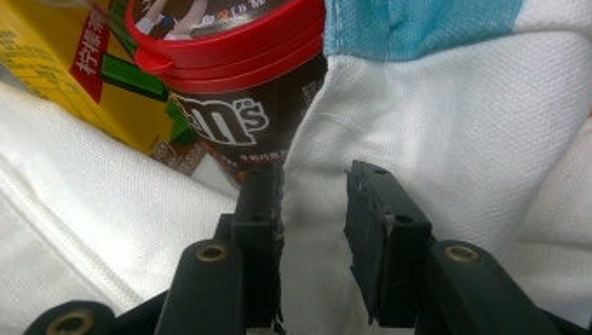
- Does the surface at (155, 54) appear closer to the camera than the surface at (134, 236) in this picture? True or false?
= True
- Does the surface at (266, 28) appear closer to the camera than the surface at (70, 70) in this picture? True or false?
= True
- Looking at this photo, what's the depth of the tub near (230, 75), in meters? Just the number.
= 0.096
- please estimate depth for the surface at (238, 73)
Answer in meters. Just the number.
= 0.095
- Can you tell how far the surface at (363, 37) is from the camera, in meters? Just the number.
= 0.097
